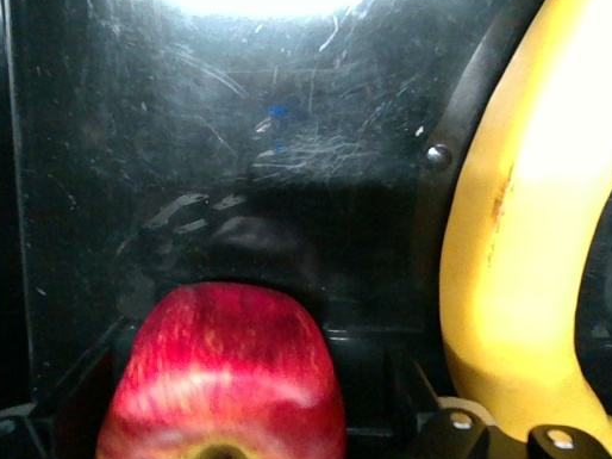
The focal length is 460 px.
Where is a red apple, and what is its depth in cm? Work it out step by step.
Pixel: (222, 357)
Edges: (123, 373), (335, 373)
Apparent span = 335 - 123 = 212 px
True span: about 5.7 cm
Depth = focal length * true span / apparent span = 460 * 5.7 / 212 = 12.4 cm
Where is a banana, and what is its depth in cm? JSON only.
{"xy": [539, 203], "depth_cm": 12.6}
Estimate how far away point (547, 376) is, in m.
0.135
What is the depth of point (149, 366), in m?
0.116
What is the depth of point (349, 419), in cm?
17.5
